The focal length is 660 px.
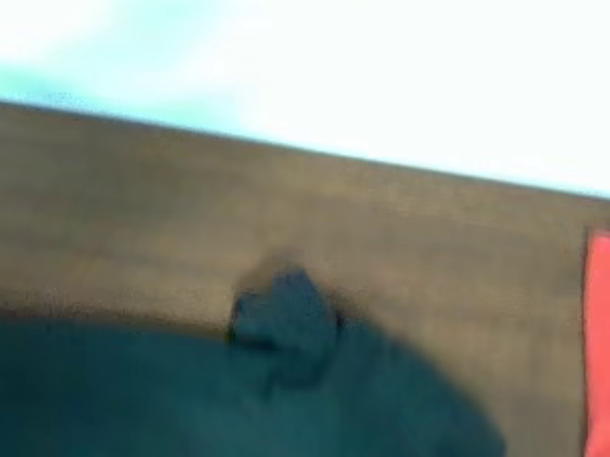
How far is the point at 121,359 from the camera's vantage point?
42.7 centimetres

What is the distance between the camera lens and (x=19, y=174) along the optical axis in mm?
508

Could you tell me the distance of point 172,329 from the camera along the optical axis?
1.425 ft

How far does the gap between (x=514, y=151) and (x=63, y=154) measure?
33.1cm

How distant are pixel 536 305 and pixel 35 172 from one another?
37.3cm

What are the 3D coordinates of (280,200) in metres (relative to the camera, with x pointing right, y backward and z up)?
(-0.016, -0.470, 0.020)

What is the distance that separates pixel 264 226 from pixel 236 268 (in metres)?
0.036

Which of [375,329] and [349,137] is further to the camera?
[349,137]

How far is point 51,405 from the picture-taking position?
41.9 centimetres

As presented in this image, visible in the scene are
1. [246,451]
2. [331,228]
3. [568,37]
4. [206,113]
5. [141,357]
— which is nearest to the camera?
[568,37]

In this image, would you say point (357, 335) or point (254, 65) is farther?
point (254, 65)

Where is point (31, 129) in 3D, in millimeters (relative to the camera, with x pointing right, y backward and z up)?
(-209, -526, 75)

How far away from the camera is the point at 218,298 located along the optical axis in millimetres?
441

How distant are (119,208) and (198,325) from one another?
11.1 cm

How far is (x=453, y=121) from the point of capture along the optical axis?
1.388ft

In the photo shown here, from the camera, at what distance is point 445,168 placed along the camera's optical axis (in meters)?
0.467

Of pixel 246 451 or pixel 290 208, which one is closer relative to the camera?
pixel 246 451

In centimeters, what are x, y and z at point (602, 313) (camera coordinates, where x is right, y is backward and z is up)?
(19.0, -39.8, -5.4)

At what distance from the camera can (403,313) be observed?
1.378ft

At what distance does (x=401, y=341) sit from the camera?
16.18 inches

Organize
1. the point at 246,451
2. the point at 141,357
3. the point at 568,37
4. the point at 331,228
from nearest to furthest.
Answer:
the point at 568,37 → the point at 246,451 → the point at 141,357 → the point at 331,228

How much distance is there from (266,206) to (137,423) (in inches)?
6.61

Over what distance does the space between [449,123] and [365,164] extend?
0.246ft
